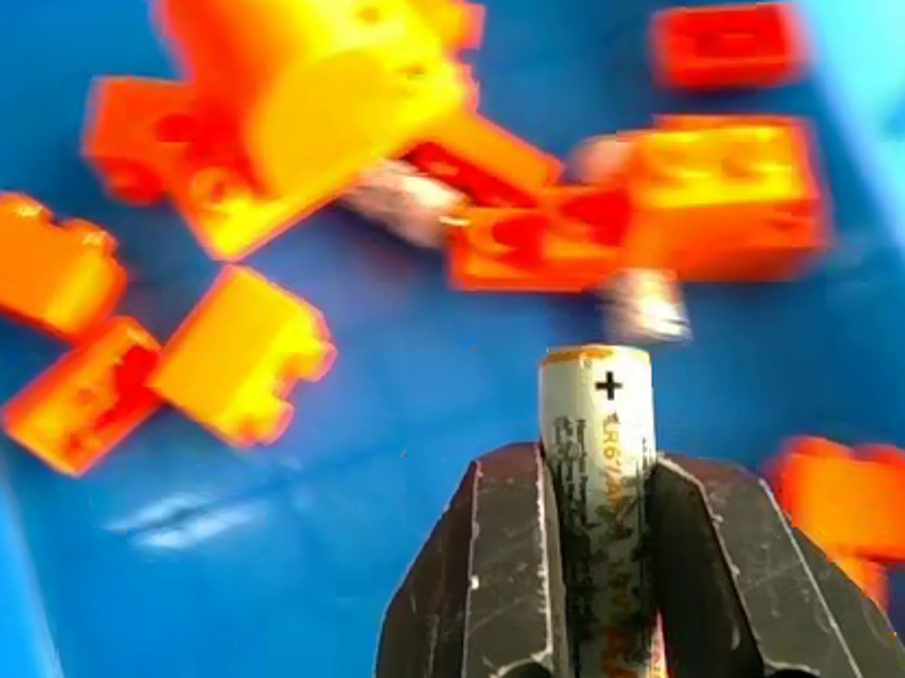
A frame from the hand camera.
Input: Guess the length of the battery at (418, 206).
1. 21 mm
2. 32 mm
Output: 1.
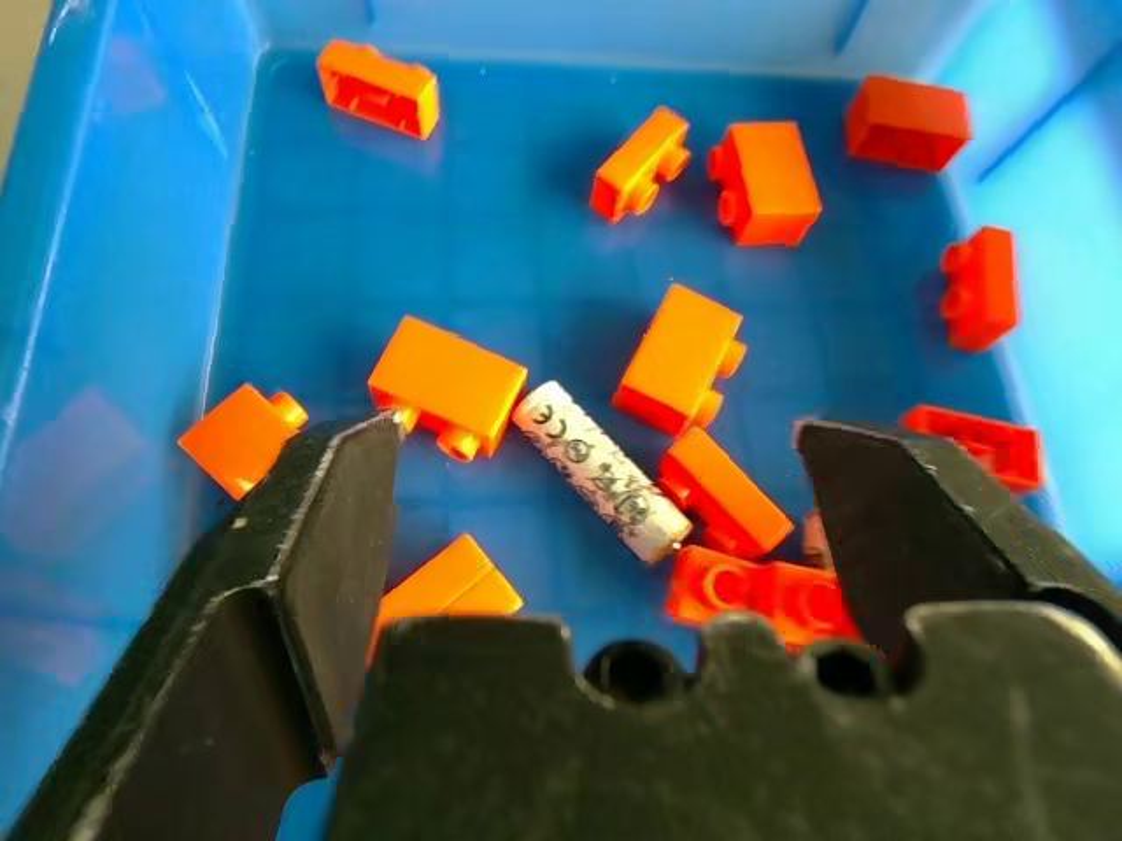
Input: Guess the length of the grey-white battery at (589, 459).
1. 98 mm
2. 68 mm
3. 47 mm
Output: 3.
